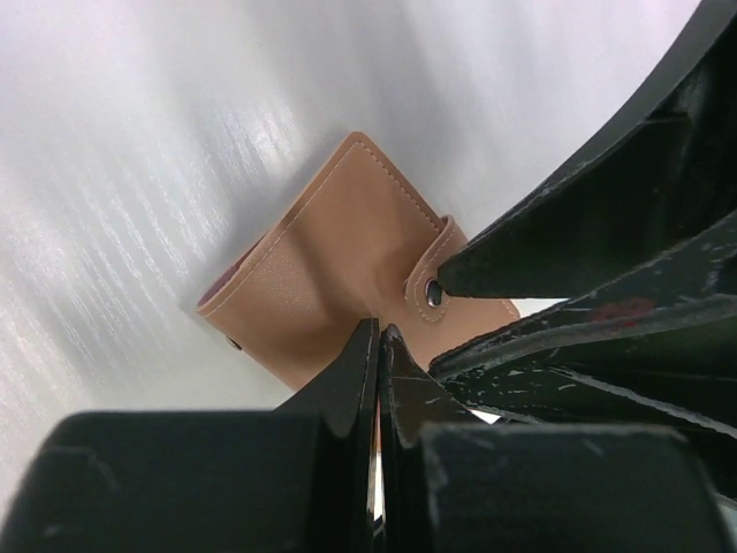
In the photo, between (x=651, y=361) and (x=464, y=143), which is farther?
(x=464, y=143)

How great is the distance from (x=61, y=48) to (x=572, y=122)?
7.74 inches

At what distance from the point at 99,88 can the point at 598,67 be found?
0.207 m

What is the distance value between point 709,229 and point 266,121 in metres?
0.121

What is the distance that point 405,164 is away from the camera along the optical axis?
16.8 centimetres

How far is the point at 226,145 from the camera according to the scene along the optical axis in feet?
0.452

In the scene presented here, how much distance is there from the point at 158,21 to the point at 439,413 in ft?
0.422

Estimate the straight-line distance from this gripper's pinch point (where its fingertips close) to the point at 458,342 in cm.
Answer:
3.6

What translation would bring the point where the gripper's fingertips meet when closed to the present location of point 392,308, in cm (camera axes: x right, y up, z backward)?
(0.5, 0.9, -0.3)

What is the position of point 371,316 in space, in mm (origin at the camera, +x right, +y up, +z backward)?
(-1, -13, -149)

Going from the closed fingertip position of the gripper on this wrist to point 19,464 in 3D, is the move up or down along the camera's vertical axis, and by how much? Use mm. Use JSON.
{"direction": "down", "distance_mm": 33}

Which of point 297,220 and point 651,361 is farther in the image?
point 297,220

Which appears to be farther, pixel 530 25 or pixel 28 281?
pixel 530 25

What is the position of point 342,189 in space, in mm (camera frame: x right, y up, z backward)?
(-10, 27, -141)

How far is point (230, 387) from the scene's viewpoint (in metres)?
0.148

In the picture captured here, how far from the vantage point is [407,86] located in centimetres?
16.5

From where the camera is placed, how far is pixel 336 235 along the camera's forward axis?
5.50 inches

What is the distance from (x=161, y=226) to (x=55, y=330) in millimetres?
40

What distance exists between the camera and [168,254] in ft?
0.440

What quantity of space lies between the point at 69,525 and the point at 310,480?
0.016m

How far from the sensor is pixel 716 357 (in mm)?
88

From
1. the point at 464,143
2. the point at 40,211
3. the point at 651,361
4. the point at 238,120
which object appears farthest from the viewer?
the point at 464,143

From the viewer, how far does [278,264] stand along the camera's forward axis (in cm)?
13.3

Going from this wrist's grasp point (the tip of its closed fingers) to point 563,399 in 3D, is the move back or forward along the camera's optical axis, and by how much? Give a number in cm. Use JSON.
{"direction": "back", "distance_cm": 4.0}

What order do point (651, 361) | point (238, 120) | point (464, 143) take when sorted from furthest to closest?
1. point (464, 143)
2. point (238, 120)
3. point (651, 361)

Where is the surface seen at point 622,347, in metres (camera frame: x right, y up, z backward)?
(0.052, -0.015, -0.094)

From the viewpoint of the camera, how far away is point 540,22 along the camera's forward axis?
191 millimetres
